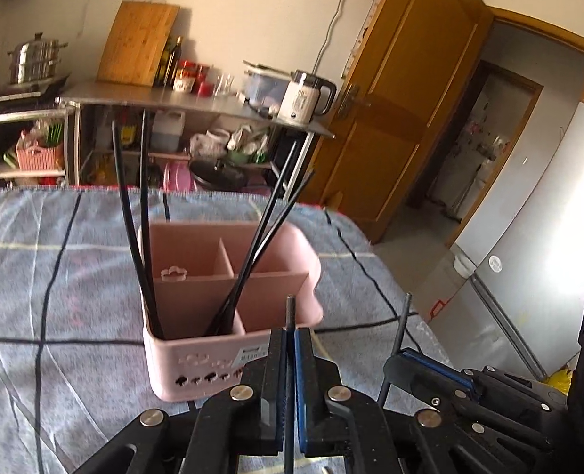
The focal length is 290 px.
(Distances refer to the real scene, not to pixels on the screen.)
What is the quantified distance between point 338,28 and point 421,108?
2.191 feet

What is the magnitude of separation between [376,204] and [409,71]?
0.894m

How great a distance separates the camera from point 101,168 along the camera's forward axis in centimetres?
122.9

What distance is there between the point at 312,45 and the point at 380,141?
0.680 m

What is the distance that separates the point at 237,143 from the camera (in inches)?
56.66

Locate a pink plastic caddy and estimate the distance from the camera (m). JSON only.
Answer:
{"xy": [225, 286], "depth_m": 0.226}

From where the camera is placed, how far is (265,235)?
0.709ft

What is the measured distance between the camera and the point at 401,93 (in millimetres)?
1344

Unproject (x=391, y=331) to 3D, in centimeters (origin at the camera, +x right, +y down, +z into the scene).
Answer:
(15.2, 14.3, 40.8)

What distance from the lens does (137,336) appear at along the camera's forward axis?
0.269 m

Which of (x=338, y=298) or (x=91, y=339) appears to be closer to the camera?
(x=91, y=339)

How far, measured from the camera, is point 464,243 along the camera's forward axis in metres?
2.555

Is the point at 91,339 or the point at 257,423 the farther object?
the point at 91,339

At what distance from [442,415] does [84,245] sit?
42.9 centimetres

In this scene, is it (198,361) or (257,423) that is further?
(198,361)

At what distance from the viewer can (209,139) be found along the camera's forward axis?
1.389 metres

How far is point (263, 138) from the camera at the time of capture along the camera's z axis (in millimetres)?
1504

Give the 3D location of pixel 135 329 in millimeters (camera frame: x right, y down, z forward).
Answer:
(-173, 98, 274)

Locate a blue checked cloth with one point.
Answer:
(37, 261)
